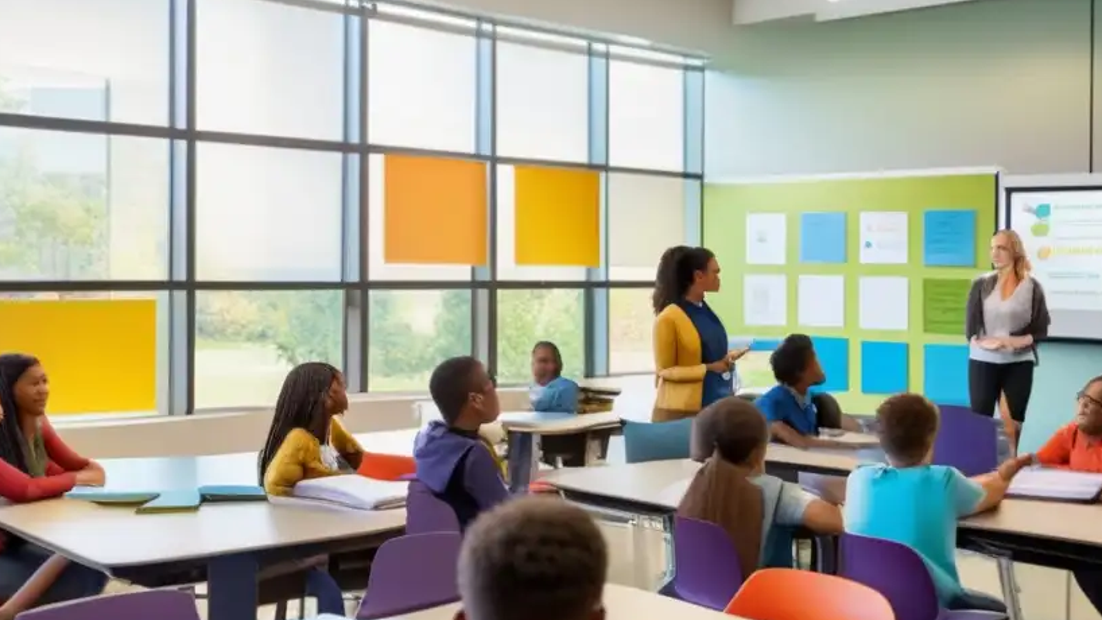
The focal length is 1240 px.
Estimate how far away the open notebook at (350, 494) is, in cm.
388.3
